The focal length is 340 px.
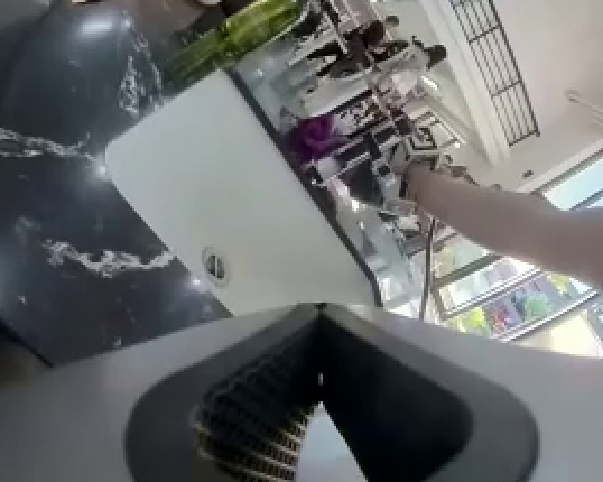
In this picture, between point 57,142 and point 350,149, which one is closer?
point 57,142

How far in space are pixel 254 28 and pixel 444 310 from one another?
5.499 metres

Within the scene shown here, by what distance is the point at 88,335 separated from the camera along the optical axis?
12.7 cm

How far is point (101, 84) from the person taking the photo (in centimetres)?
17.1

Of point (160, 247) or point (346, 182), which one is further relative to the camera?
point (346, 182)

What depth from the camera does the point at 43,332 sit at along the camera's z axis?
4.34 inches

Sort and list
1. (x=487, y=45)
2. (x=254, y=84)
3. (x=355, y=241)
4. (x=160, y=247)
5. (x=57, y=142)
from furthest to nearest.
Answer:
(x=487, y=45) > (x=355, y=241) > (x=254, y=84) > (x=160, y=247) > (x=57, y=142)

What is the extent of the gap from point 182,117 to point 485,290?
555.1 cm

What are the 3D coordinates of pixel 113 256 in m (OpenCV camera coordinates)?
(-0.087, 0.011, 0.151)

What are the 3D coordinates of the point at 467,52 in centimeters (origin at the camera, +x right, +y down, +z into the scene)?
(281.2, -300.3, 464.4)

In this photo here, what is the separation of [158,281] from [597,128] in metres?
7.195

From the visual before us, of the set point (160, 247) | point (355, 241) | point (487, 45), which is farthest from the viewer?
point (487, 45)

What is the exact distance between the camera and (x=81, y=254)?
13.5cm

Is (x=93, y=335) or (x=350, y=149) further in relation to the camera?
(x=350, y=149)

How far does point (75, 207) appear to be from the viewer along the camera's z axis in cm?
13.8

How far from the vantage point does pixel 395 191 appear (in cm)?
54.9

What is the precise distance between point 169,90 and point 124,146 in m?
0.088

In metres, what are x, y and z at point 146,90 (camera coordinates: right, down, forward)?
(-0.113, -0.101, 0.213)

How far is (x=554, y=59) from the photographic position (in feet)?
14.976

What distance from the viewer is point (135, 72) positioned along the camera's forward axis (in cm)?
20.5

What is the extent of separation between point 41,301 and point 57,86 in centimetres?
10.7

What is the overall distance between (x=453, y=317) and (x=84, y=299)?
560.5 centimetres

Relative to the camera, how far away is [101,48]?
17.7 centimetres
